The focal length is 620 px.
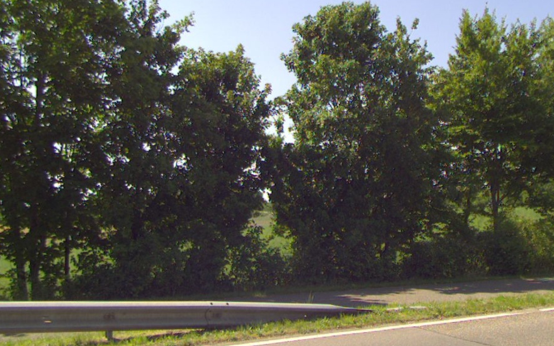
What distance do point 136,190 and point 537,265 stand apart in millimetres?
12585

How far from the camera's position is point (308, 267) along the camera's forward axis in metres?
15.5

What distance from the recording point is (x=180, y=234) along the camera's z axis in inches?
543

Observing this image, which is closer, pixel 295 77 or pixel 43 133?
pixel 43 133

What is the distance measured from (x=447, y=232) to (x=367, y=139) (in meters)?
4.40

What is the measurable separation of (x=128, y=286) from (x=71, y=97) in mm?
3834

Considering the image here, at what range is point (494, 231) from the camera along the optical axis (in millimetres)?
19182

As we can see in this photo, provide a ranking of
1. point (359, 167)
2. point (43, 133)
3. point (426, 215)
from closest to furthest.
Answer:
1. point (43, 133)
2. point (359, 167)
3. point (426, 215)

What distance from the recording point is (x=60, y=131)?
12.1 m

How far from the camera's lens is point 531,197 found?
21.7 metres

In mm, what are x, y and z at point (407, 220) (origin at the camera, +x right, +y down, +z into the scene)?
(3658, 1297, 17446)

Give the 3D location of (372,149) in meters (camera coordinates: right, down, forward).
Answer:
(2.43, -0.57, 15.89)

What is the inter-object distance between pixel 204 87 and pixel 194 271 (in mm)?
4655

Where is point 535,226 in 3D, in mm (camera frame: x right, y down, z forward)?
(8189, 1651, 19641)

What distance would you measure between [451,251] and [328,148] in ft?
15.9

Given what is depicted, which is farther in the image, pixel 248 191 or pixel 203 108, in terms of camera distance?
pixel 248 191

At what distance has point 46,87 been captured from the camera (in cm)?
1339

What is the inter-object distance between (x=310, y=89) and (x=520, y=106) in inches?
347

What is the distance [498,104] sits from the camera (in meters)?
19.7

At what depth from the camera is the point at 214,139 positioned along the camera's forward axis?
14.2 meters

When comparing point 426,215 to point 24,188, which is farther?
point 426,215

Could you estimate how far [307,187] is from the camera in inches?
625

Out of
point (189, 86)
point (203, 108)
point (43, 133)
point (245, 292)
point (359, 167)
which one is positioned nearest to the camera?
point (43, 133)
